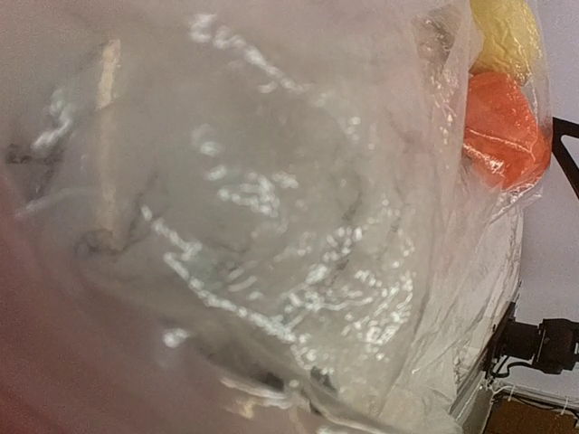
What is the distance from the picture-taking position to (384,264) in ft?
0.44

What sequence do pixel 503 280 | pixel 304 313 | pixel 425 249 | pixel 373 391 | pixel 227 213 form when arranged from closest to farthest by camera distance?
pixel 227 213 → pixel 304 313 → pixel 373 391 → pixel 425 249 → pixel 503 280

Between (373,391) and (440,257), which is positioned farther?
(440,257)

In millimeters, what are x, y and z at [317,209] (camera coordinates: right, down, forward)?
(7, -5, 102)

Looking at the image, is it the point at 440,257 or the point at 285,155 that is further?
the point at 440,257

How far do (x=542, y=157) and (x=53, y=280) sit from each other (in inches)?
9.34

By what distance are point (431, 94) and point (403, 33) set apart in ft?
0.13

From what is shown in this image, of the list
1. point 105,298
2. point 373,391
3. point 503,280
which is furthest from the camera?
point 503,280

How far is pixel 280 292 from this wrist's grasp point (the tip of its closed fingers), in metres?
0.03

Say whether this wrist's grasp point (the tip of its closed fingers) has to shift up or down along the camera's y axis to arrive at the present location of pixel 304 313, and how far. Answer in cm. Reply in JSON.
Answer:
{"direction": "up", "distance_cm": 2.2}

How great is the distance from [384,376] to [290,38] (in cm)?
16.2

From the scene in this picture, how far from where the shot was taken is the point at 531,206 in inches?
20.46

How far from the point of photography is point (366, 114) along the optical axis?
0.388ft

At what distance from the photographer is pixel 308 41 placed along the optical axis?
95 mm

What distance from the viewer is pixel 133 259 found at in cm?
6.4

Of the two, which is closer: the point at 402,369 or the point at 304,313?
the point at 304,313

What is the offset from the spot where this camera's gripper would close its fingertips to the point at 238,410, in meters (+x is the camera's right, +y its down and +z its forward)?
(-0.019, 0.007, -0.009)

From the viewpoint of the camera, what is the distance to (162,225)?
2.69 inches

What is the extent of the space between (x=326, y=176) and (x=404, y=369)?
5.15 inches

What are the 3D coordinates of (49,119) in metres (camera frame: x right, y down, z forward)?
(-0.052, -0.022, 0.048)

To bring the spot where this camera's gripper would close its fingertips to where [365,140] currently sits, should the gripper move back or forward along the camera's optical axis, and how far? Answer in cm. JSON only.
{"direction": "forward", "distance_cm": 2.5}

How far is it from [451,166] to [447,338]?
134 mm

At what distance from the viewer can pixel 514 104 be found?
0.14 metres

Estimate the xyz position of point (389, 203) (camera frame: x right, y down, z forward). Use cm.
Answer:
(4.3, -0.9, 13.3)

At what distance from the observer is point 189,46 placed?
0.223 feet

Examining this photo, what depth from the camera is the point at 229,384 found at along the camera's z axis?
82 mm

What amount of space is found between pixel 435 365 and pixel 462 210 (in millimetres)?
120
